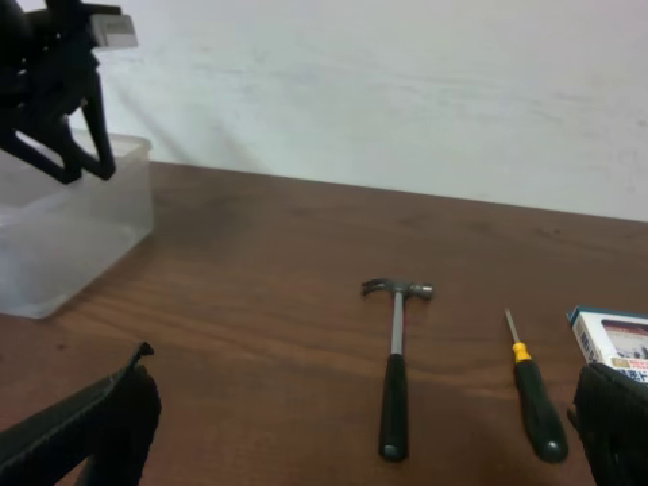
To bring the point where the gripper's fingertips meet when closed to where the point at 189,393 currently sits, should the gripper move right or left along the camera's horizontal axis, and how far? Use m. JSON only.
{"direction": "left", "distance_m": 0.099}

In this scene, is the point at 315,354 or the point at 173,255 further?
the point at 173,255

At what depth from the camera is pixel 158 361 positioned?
0.33 m

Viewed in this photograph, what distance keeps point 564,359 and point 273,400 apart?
233 mm

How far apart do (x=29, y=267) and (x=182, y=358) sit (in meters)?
0.13

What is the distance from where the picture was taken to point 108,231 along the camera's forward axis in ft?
1.36

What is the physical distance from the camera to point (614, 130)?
50.5 centimetres

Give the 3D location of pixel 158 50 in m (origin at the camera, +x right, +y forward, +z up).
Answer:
(-0.211, 0.579, 0.247)

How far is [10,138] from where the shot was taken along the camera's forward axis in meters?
0.30

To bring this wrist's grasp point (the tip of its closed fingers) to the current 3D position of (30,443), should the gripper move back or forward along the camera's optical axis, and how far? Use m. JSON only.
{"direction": "back", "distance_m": 0.027}

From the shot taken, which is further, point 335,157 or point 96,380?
point 335,157

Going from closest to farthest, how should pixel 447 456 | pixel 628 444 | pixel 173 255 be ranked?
pixel 628 444 → pixel 447 456 → pixel 173 255

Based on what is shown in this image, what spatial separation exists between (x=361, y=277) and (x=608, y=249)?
31.0cm

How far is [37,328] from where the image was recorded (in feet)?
1.17

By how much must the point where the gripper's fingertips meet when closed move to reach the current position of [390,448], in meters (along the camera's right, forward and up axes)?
(0.033, 0.167, -0.090)

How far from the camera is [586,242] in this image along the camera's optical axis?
509 mm

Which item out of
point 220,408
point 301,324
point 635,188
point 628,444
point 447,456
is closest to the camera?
point 628,444

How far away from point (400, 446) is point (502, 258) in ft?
0.91

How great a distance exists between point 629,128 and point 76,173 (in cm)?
58.8

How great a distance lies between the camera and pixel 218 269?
1.425 ft

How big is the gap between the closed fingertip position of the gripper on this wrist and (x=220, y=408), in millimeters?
228

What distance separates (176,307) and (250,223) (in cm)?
16.0

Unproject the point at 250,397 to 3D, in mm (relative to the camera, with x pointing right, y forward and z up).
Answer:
(-49, 304, -105)

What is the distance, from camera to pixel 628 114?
1.619 feet

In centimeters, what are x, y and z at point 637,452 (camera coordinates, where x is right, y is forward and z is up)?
(5.4, 7.1, -3.6)

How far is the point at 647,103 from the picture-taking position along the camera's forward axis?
48.3 cm

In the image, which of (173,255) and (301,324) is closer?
(301,324)
